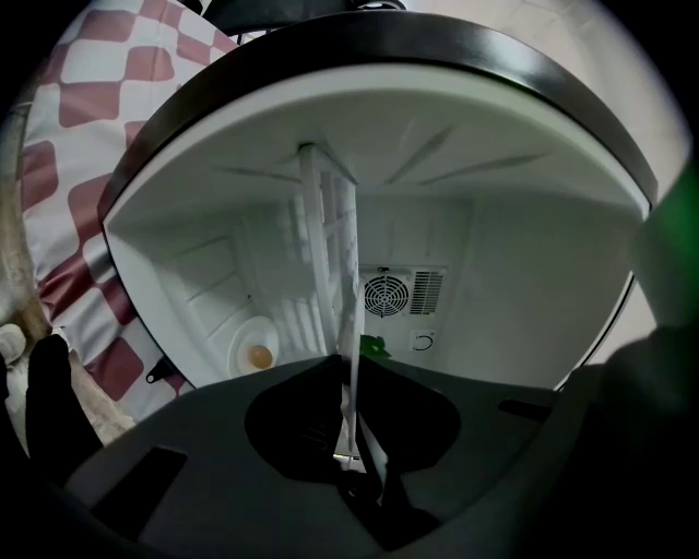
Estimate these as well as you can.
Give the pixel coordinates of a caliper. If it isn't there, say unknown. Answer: unknown
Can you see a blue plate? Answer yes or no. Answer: no
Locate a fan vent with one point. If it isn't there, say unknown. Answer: (389,295)
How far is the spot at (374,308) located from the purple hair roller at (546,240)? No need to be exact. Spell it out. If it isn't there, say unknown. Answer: unknown
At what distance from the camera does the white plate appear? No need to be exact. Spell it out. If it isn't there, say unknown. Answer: twenty-five centimetres
